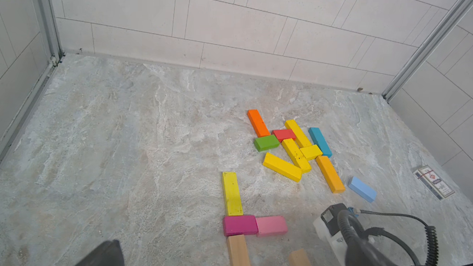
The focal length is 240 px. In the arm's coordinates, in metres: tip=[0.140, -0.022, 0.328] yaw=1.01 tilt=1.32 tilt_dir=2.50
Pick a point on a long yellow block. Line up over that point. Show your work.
Long yellow block: pixel (231, 194)
Spot straight below the gripper: below the picture
Error right in the picture ≈ 0.078 m
Error up in the picture ≈ 0.208 m
Picture right, in the arm's axes = (cos(yaw), sin(yaw)) = (cos(1.01), sin(1.01)) = (0.532, 0.847)
Picture up, in the arm's axes = (-sin(yaw), cos(yaw)) = (-0.847, 0.532)
Move = error right × picture right + error up × picture up = 0.078 × (0.532, 0.847) + 0.208 × (-0.847, 0.532) = (-0.135, 0.177) m
Goal = tip + move = (0.140, -0.022) + (-0.135, 0.177) = (0.005, 0.155) m
Distance to move = √((-0.135)² + 0.177²) = 0.223 m
Lined up to begin with (within 0.02 m)? 0.223 ≥ 0.02, so no
